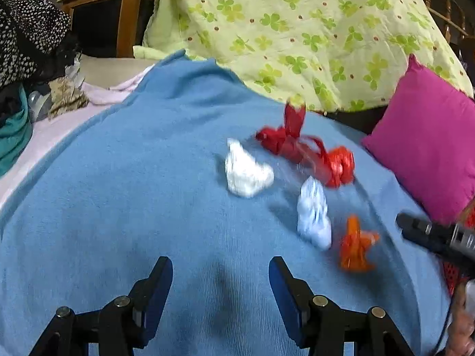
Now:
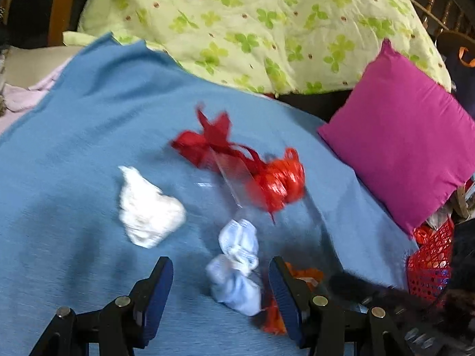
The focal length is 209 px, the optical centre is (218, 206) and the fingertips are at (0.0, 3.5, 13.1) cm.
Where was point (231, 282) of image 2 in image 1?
[312, 214]
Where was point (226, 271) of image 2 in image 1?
[309, 207]
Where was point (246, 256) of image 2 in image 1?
[320, 202]
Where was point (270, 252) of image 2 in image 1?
[332, 213]
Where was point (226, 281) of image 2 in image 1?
[311, 211]
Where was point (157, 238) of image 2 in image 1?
[255, 190]
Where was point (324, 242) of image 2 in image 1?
[372, 214]
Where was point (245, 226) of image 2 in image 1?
[317, 185]
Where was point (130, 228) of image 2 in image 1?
[235, 182]
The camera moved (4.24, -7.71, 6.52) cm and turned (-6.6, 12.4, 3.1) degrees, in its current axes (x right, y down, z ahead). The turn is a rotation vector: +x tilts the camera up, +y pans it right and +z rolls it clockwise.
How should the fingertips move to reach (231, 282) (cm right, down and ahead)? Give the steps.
Same point in image 1: (312, 214)
Lens distortion: small
Corrected for the turn = (312, 214) rotated by (6.6, -12.4, -3.1) degrees = (262, 186)
Parallax in y = 186 - 282 = -96 px
Pixels from centre = 186 - 206 = -20 px
Depth = (focal length * move down - pixels from centre * move ahead) / parallax = (209 * (-7.71) - (-20) * 6.52) / (-96) = (-1611.39 - (-130.4)) / (-96) = -1480.99 / (-96) = 15.4 cm
Right of the camera ≈ 0.9 cm
Down from the camera ≈ 5.8 cm
From the fingertips = (right, down, depth) - fingertips = (0.9, 5.8, 15.4) - (0.0, 3.5, 13.1) = (0.9, 2.3, 2.3) cm
Between the fingers? no
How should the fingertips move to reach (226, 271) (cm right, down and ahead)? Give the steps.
Same point in image 1: (309, 207)
Lens distortion: small
Corrected for the turn = (309, 207) rotated by (6.6, -12.4, -3.1) degrees = (259, 180)
Parallax in y = 180 - 271 = -91 px
Pixels from centre = 180 - 206 = -26 px
Depth = (focal length * move down - pixels from centre * move ahead) / parallax = (209 * (-7.71) - (-26) * 6.52) / (-91) = (-1611.39 - (-169.52)) / (-91) = -1441.87 / (-91) = 15.8 cm
Right of the camera = (x - centre x) * depth / focal length = (226 - 218) * 15.8 / 209 = 0.6 cm
Down from the camera = (y - centre y) * depth / focal length = (271 - 206) * 15.8 / 209 = 4.9 cm
From the fingertips = (right, down, depth) - fingertips = (0.6, 4.9, 15.8) - (0.0, 3.5, 13.1) = (0.6, 1.4, 2.7) cm
Between the fingers? no
